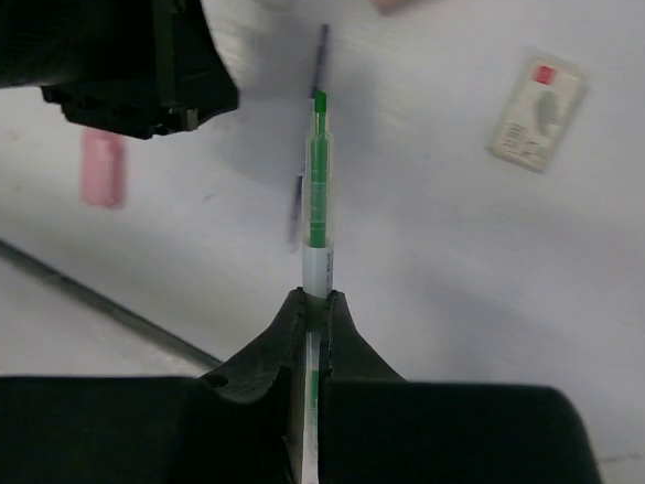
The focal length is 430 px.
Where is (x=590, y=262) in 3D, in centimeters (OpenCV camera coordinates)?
(16.2, 1.3, 25.5)

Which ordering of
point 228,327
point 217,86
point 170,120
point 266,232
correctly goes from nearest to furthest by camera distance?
1. point 170,120
2. point 217,86
3. point 266,232
4. point 228,327

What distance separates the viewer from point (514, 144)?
24.1cm

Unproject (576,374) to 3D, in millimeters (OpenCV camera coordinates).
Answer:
(162, 85, 269)

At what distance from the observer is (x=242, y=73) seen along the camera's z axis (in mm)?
284

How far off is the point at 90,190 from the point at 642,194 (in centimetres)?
35.8

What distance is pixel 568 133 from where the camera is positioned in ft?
0.808

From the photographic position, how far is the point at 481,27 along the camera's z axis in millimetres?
247

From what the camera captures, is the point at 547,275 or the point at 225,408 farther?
the point at 547,275

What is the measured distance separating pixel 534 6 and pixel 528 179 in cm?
9.7

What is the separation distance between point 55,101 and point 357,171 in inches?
6.51

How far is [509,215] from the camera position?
0.261 meters

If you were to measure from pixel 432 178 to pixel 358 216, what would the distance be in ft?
0.173

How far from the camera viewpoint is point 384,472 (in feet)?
0.096

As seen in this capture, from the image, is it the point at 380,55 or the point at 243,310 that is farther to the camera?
the point at 243,310

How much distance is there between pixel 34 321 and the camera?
0.352 m

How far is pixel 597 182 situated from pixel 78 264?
0.366 m

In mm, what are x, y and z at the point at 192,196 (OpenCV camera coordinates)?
(-92, -32, 308)

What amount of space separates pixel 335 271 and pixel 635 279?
0.184 metres

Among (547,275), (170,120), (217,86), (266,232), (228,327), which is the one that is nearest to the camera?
(170,120)

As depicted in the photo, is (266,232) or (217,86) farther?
(266,232)

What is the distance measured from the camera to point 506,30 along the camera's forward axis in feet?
0.803

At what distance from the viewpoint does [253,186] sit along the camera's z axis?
29.6 cm
